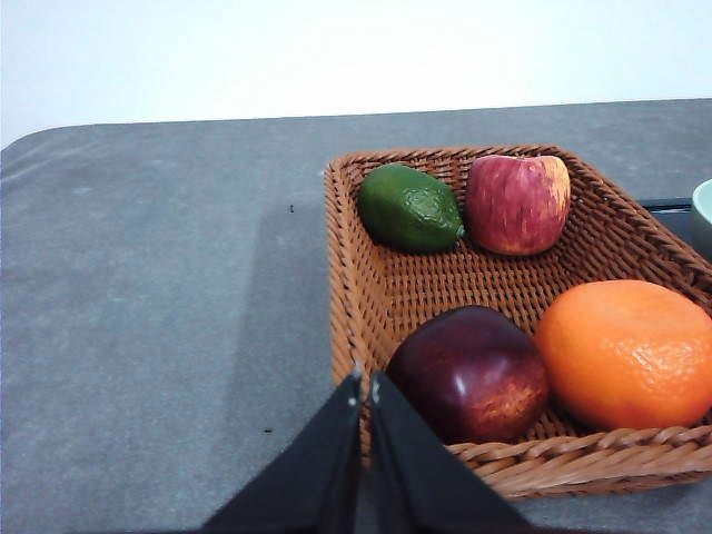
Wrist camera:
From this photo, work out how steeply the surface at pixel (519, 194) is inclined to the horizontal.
63 deg
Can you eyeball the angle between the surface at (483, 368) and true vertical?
63 deg
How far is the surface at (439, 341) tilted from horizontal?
19 deg
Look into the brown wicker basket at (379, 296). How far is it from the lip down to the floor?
0.057 meters
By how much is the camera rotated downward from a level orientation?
33 deg
